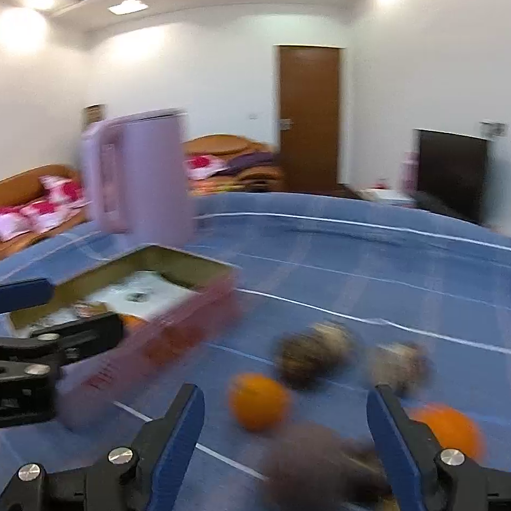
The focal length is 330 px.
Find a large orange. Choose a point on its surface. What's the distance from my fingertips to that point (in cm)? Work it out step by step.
Where the fingertips would meet: at (286, 395), depth ~ 12.9 cm
Large orange: at (257, 398), depth ~ 18.7 cm
Forward = object depth - fingertip depth = 18.7 - 12.9 = 5.8 cm
Right of the fingertips ~ -1.6 cm
Down from the fingertips ~ 1.9 cm
Straight-line distance = sqrt(forward**2 + right**2 + down**2) = sqrt(5.8**2 + (-1.6)**2 + 1.9**2) = 6.3 cm
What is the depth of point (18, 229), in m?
1.69
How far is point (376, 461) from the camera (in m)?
0.16
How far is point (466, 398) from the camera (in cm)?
21.6
